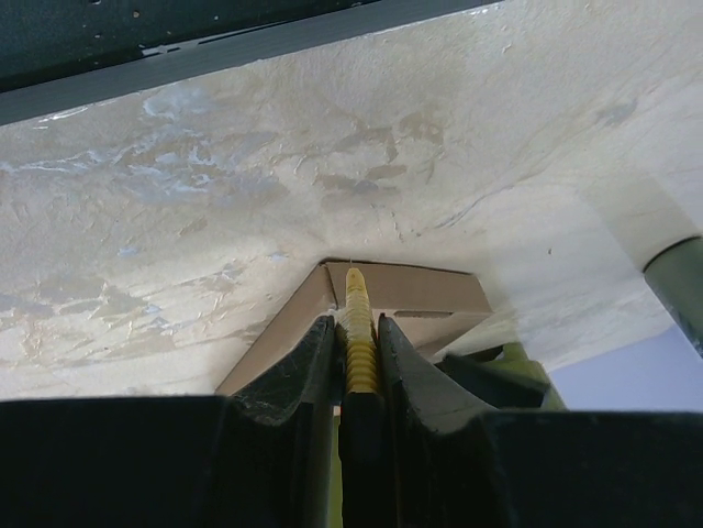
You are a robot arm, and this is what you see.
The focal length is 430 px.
Q: I want the depth gap: how far behind the spot at (393, 364) is the spot at (194, 299)? Measure in inches. Format: JSON
A: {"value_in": 5.6}
Q: I want the depth gap: how far behind the spot at (347, 355) is the spot at (299, 178)? Measure in inches. Format: JSON
A: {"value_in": 2.7}
Q: I want the depth gap: how far behind the spot at (261, 218) is the spot at (337, 250)? Measure in inches. Format: JSON
A: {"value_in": 1.6}
Q: Estimate the true distance between the spot at (194, 299) and the spot at (393, 364). Measure in inches. Format: JSON
A: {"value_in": 6.8}
Q: does the spot at (471, 59) sit further than 13 inches away from the lens
Format: JSON
A: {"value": false}
Q: Can you estimate how far the spot at (337, 250) is from the spot at (471, 59)? Measure in inches. Format: JSON
A: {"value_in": 4.6}
